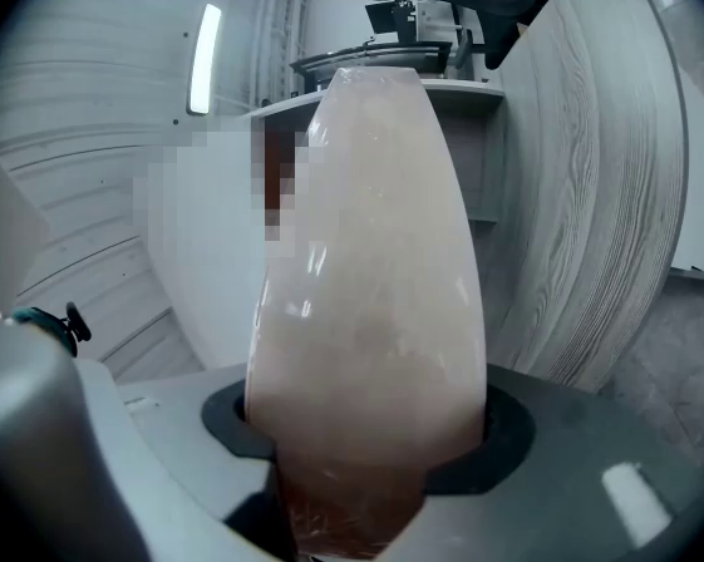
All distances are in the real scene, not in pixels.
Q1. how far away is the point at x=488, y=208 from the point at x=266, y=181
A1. 53.4 centimetres.

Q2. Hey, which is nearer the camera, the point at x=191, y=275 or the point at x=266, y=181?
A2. The point at x=266, y=181.

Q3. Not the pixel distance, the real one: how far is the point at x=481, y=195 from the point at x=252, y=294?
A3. 93.0 centimetres.

